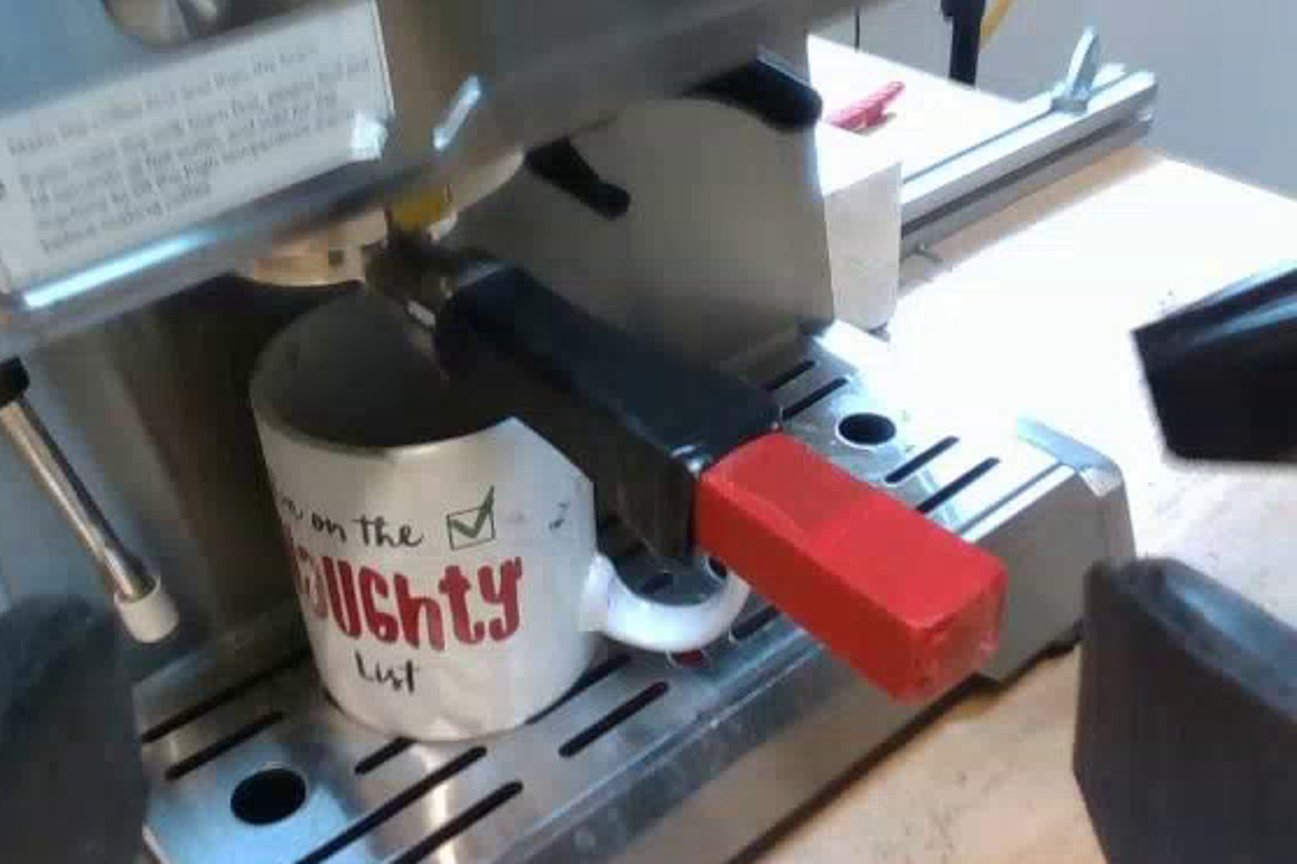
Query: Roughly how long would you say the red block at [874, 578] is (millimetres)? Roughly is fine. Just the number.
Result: 49
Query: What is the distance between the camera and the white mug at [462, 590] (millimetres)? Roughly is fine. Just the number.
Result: 333
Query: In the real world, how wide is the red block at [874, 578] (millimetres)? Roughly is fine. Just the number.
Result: 23
